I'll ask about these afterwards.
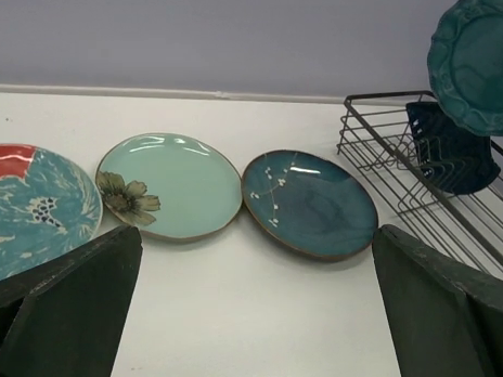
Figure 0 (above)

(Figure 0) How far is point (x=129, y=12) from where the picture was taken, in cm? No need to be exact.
About 65 centimeters
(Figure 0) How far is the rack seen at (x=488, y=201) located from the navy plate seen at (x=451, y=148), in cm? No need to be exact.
About 16 centimeters
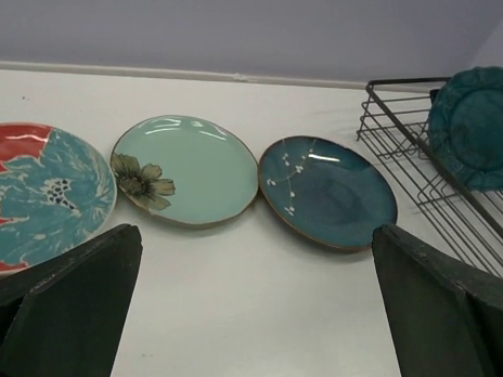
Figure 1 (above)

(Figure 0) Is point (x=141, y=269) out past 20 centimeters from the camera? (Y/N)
Y
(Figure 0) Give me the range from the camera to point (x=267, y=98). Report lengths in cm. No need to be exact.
About 84 centimeters
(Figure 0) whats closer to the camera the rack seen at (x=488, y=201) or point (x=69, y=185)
Point (x=69, y=185)
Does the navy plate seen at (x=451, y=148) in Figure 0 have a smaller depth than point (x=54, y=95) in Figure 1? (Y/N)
N
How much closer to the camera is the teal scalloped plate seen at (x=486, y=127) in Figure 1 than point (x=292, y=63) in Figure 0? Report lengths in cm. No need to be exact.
16 centimeters
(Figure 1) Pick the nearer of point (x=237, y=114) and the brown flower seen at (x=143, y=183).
The brown flower seen at (x=143, y=183)
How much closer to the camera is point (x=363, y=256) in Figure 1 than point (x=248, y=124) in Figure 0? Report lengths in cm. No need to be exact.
19 centimeters
